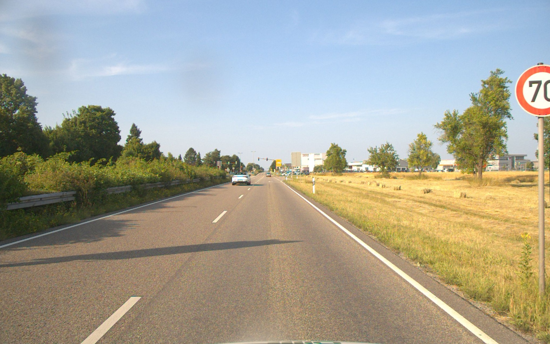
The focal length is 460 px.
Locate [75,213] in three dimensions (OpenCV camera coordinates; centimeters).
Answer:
(-626, 130, 1421)

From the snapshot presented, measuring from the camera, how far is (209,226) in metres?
12.5

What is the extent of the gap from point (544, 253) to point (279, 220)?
7.25m

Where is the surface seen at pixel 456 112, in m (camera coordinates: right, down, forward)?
(16.71, -5.10, 43.68)

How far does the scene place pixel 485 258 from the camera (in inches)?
327

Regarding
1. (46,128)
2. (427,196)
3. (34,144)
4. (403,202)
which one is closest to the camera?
(403,202)

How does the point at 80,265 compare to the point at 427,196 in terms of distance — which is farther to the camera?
the point at 427,196

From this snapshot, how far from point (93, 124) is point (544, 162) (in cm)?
5681

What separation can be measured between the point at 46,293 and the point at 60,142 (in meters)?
57.6

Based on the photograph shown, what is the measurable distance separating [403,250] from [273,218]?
6014 millimetres

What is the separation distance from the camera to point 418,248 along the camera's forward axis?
9134 millimetres

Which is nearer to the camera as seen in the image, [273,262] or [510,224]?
[273,262]

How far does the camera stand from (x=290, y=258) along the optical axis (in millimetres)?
8179

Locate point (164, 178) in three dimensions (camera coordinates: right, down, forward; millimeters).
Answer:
(-6933, 535, 27858)

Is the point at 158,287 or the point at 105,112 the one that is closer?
the point at 158,287

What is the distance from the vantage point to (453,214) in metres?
20.1

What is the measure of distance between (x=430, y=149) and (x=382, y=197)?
43015mm

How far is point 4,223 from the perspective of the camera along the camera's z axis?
10688 millimetres

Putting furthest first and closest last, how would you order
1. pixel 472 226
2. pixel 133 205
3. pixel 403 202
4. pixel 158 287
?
pixel 403 202 → pixel 133 205 → pixel 472 226 → pixel 158 287

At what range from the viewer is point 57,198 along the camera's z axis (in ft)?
46.8

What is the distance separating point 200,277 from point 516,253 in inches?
279

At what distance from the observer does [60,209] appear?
46.9 feet

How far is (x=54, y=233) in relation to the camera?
36.1 ft
